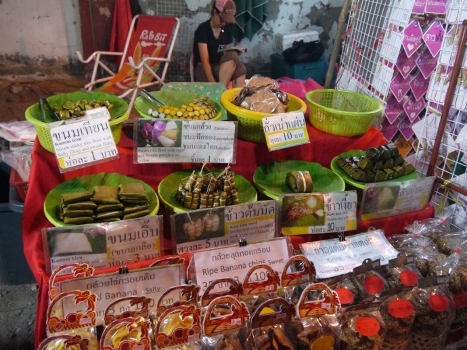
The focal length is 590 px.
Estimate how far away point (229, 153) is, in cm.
178.3
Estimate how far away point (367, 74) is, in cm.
257.2
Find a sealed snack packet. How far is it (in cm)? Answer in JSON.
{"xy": [431, 313], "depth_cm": 156.2}
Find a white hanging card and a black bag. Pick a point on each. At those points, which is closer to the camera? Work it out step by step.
White hanging card: pixel (124, 286), depth ≈ 141.4 cm
Black bag: pixel (303, 52), depth ≈ 428.4 cm
Comparison: 141.4 < 428.4
Closer: white hanging card
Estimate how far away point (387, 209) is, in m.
1.80
